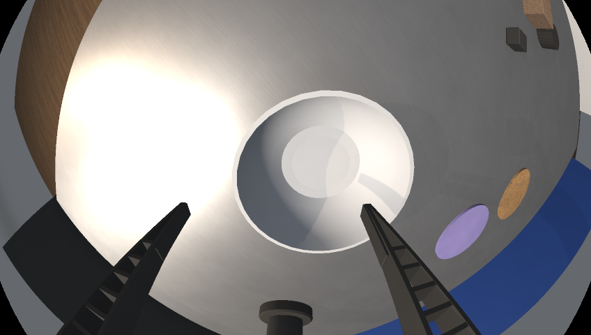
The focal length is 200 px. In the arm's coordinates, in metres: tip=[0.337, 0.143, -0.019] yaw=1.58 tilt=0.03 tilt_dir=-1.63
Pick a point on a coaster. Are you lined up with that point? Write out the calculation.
Coaster: pixel (462, 232)
Spot straight below the gripper: (282, 156)
Offset right in the image: about 0.239 m
Offset up in the image: about -0.105 m
Image right, in the arm's axes = (cos(yaw), sin(yaw)) = (cos(1.58), sin(1.58)) = (-0.009, 1.000)
Image up, in the arm's axes = (-sin(yaw), cos(yaw)) = (-1.000, -0.009)
Move = offset right * image right + offset up * image up = 0.239 * (-0.009, 1.000) + (-0.105) * (-1.000, -0.009) = (0.103, 0.240) m
New position = tip + move = (0.337, 0.143) + (0.103, 0.240) = (0.440, 0.383) m
Distance to move = sqrt(0.103^2 + 0.240^2) = 0.261 m
Lined up (within 0.02 m)? 0.261 >= 0.02, so no
